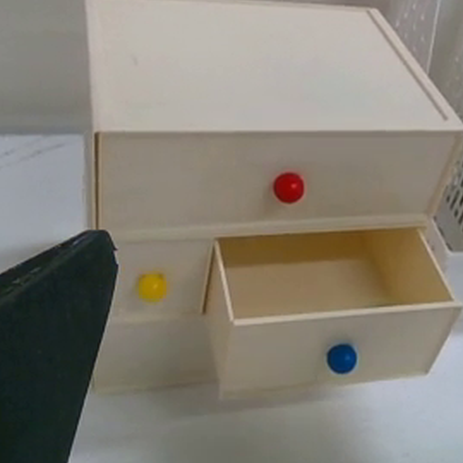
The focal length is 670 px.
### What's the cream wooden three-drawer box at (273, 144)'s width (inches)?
I'd estimate 8.9 in.

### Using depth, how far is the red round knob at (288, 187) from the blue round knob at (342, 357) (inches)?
Close to 4.4 in.

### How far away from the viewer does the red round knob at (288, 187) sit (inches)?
The depth is 16.0 in.

